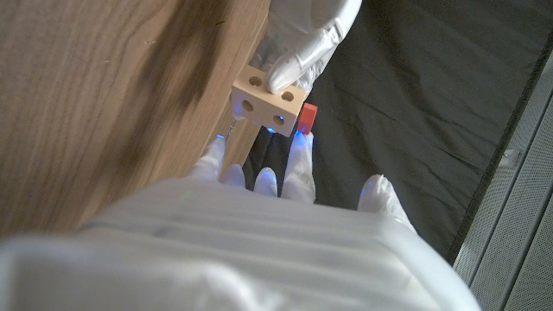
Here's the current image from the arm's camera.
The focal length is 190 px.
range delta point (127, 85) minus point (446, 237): -503 millimeters
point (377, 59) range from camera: 714 millimeters
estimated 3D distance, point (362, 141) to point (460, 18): 538 millimeters
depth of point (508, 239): 1189 millimeters
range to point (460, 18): 696 millimeters
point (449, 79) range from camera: 707 millimeters
